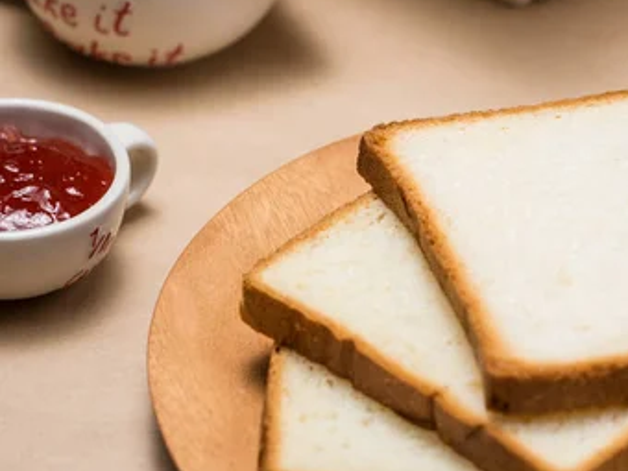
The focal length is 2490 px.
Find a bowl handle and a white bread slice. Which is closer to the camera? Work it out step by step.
Bowl handle: at (137, 157), depth ≈ 70.3 cm
White bread slice: at (434, 364), depth ≈ 61.1 cm
Compare the depths: 61.1 < 70.3
Answer: white bread slice
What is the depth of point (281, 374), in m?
0.623
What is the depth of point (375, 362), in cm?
61.1
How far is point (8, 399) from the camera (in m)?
0.658
